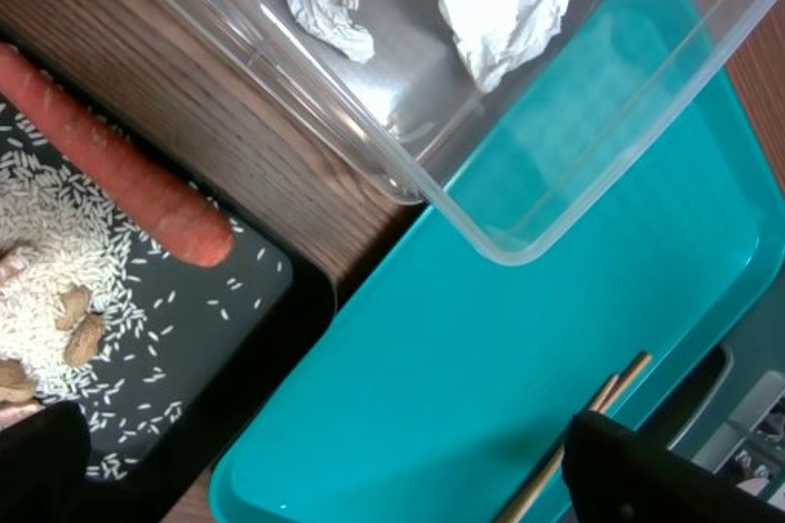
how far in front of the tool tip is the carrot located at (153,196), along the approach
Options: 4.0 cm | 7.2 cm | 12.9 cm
12.9 cm
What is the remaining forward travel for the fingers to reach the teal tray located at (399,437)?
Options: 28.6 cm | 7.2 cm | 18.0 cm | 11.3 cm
18.0 cm
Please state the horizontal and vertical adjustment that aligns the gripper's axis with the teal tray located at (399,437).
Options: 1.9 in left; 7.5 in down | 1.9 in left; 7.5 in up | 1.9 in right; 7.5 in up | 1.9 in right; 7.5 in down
1.9 in right; 7.5 in down
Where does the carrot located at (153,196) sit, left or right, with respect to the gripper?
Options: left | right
left
